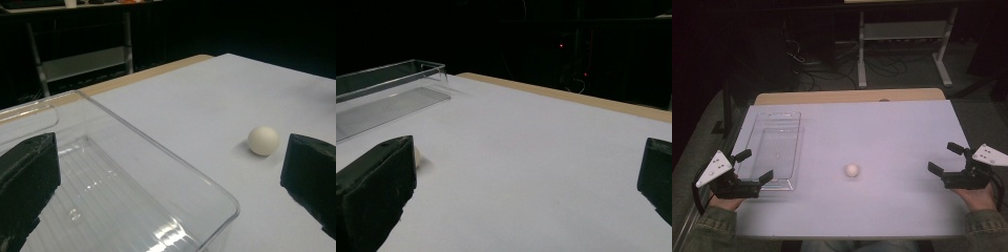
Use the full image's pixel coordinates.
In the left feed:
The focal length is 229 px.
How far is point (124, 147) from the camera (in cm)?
27.1
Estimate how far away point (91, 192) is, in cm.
26.6
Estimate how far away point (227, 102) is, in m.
0.454
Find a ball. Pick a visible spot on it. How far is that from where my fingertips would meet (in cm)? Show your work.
Where the fingertips would meet: at (169, 141), depth ≈ 11.4 cm
Ball: at (262, 140), depth ≈ 29.8 cm
Forward = object depth - fingertip depth = 29.8 - 11.4 = 18.4 cm
Right of the fingertips ≈ 13.8 cm
Down from the fingertips ≈ 1.1 cm
Total distance = sqrt(forward^2 + right^2 + down^2) = sqrt(18.4^2 + 13.8^2 + 1.1^2) = 23.0 cm
